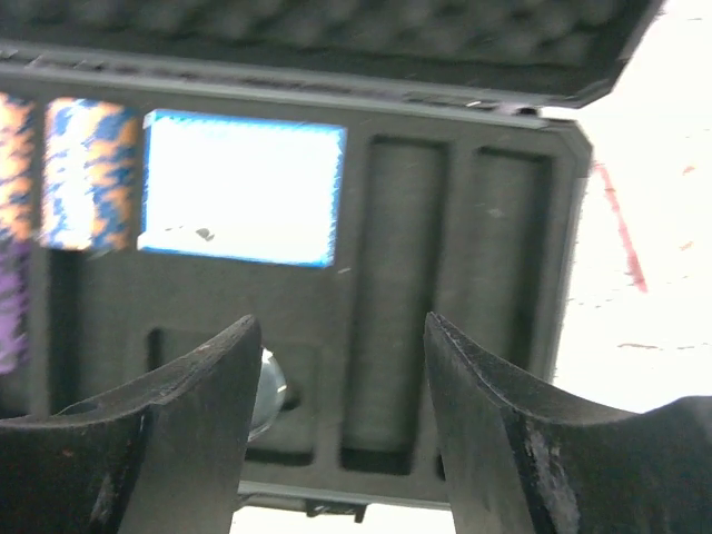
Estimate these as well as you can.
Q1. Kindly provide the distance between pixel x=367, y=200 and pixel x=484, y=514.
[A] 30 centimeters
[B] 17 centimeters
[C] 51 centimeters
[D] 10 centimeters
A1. [B] 17 centimeters

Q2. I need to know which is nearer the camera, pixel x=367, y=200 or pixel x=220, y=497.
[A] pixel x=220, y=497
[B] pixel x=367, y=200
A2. [A] pixel x=220, y=497

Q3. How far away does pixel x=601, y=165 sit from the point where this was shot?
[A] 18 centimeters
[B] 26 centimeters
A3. [B] 26 centimeters

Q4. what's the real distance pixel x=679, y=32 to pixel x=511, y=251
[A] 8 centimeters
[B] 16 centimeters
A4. [B] 16 centimeters

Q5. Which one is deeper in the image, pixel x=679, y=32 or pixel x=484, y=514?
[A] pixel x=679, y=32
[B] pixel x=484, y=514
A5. [A] pixel x=679, y=32

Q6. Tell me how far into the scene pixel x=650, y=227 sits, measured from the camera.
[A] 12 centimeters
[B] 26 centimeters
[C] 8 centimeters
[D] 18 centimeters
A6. [B] 26 centimeters

